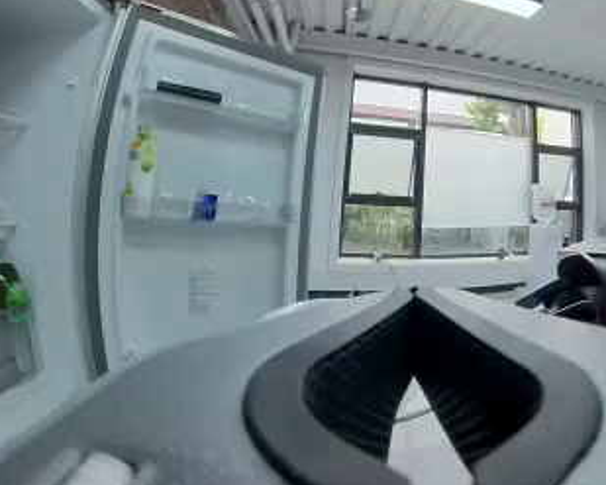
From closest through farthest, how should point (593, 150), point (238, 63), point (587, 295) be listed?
point (587, 295) < point (238, 63) < point (593, 150)

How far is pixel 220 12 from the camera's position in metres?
2.061

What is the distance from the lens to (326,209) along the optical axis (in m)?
3.334

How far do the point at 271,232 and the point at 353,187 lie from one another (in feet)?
8.719

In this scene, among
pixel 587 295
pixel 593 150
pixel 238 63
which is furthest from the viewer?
pixel 593 150

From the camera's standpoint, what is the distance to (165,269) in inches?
25.99

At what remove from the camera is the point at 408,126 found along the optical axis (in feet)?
9.826

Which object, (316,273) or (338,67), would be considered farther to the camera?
(316,273)

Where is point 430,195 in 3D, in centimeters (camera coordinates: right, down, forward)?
(140.6, -48.6, 311.8)

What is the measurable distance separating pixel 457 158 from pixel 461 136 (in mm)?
272

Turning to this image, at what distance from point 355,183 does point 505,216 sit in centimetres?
186.9

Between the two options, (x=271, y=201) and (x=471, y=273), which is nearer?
(x=271, y=201)

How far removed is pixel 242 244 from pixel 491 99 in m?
3.507

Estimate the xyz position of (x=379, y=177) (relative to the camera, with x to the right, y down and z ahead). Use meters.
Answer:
(0.821, -0.698, 3.186)

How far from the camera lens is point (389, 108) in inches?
118.03

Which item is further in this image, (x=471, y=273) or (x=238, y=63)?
(x=471, y=273)

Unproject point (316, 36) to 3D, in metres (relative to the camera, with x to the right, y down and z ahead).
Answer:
(0.001, -2.197, 2.790)

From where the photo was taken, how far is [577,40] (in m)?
1.615

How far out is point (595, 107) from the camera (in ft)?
7.591

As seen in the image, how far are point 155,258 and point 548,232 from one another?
336.7cm

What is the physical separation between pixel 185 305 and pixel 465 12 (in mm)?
2954

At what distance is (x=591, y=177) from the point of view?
102.26 inches

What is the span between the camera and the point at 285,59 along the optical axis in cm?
66.8
